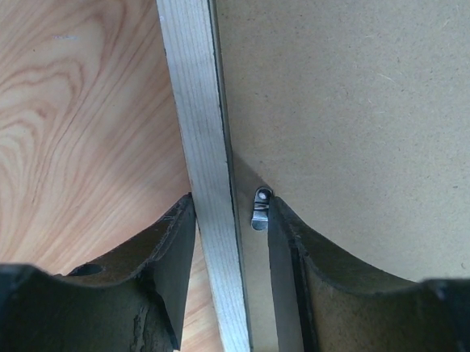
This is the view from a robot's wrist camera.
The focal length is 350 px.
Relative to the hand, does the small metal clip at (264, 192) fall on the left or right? right
